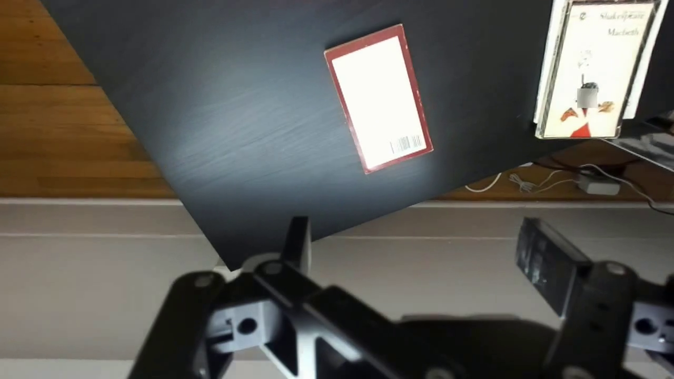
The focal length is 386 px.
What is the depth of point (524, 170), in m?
1.063
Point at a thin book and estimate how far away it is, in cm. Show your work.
Location: (379, 101)
Opposite edges: (362, 36), (404, 160)
Apparent size = sqrt((404 - 362)^2 + (160 - 36)^2) = 131 px
Real size ≈ 18.8 cm
Depth = focal length * real size / apparent size = 386 * 18.8 / 131 = 55.4 cm
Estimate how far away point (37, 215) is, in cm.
102.9
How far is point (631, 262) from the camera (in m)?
0.892
